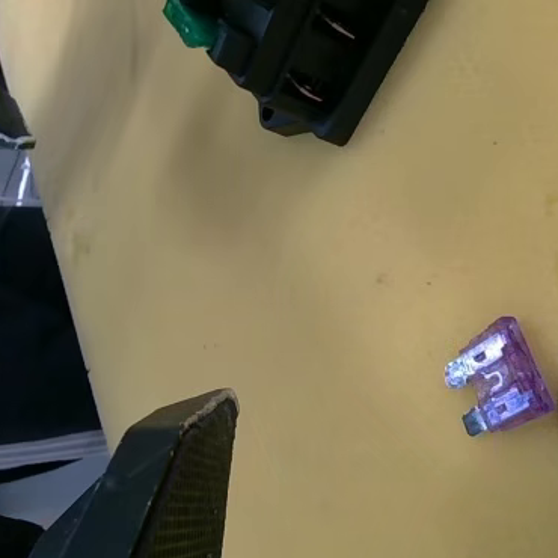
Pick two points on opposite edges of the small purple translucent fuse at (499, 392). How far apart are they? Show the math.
Physical span ≈ 1.8 cm
Edge pixels: (475, 338), (515, 427)
Span in pixels = √((515 − 475)² + (427 − 338)²) = 98 px
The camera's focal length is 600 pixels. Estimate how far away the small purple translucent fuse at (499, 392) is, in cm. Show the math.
Depth = focal length × physical span ÷ span in pixels = 600 × 1.8 ÷ 98 = 11.0 cm
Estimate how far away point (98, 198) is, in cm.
25.9
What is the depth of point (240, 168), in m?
0.174
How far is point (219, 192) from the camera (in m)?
0.182
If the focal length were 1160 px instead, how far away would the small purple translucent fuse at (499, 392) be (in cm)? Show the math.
Depth = focal length × physical span ÷ span in pixels = 1160 × 1.8 ÷ 98 = 21.3 cm
